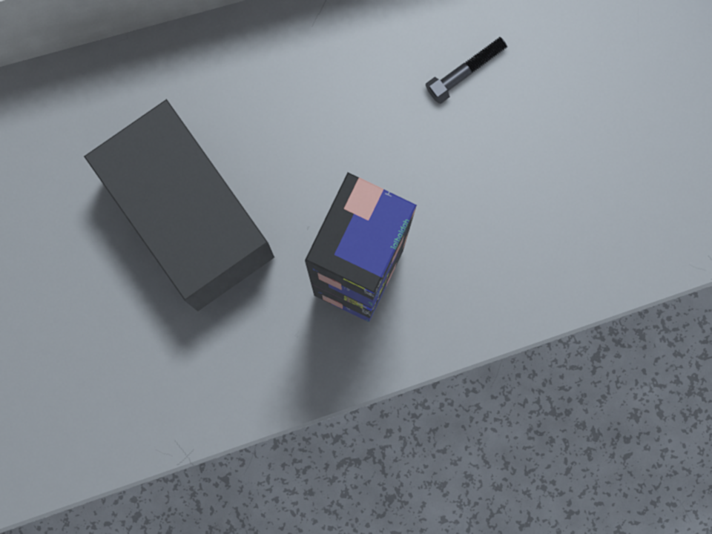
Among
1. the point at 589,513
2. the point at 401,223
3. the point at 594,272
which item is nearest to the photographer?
the point at 401,223

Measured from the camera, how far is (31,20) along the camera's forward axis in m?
0.885

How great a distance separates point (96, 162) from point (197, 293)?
8.5 centimetres

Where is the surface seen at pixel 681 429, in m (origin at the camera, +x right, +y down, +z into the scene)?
(0.343, 0.171, 1.805)

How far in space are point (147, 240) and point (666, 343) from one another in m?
1.042

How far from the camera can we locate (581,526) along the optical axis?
1.795 m

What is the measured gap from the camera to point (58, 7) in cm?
87.7

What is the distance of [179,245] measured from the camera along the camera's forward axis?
87.1cm

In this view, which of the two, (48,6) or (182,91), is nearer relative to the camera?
(48,6)

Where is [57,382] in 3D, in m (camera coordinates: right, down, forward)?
(-0.164, 0.063, 0.941)

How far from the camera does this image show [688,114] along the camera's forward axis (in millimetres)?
956

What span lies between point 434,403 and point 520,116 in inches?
34.69

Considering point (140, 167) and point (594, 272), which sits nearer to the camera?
point (140, 167)

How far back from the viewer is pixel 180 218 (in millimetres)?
873

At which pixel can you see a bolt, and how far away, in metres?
(463, 71), 0.948 metres

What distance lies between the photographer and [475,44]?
3.149ft

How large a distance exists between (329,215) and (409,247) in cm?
20.3

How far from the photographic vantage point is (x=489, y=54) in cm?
95.0
